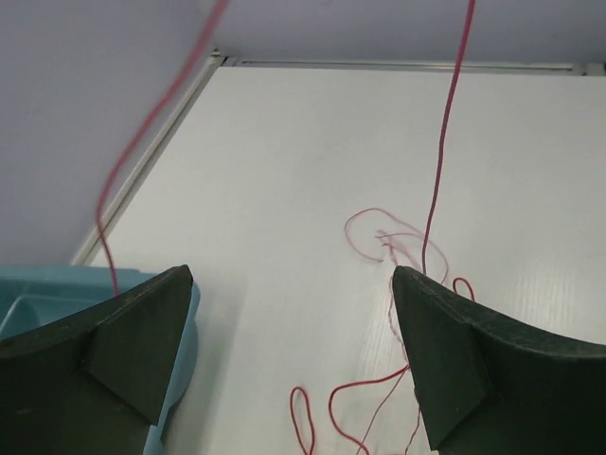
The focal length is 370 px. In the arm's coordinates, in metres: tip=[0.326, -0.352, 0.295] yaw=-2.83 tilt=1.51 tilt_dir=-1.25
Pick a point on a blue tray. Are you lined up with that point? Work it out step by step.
Blue tray: at (39, 296)
Spot straight below the gripper: (358, 405)
Error right in the picture ≈ -0.374 m
Error up in the picture ≈ 0.127 m
Picture right, in the arm's axes = (cos(yaw), sin(yaw)) = (cos(-2.83), sin(-2.83)) = (-0.952, -0.307)
Picture up, in the arm's axes = (-sin(yaw), cos(yaw)) = (0.307, -0.952)
Move = error right × picture right + error up × picture up = -0.374 × (-0.952, -0.307) + 0.127 × (0.307, -0.952) = (0.395, -0.006) m
Target = tip + move = (0.326, -0.352) + (0.395, -0.006) = (0.721, -0.358) m
Length of the move = √(0.395² + (-0.006)²) = 0.395 m
Lined up (within 0.02 m)? 0.395 ≥ 0.02, so no
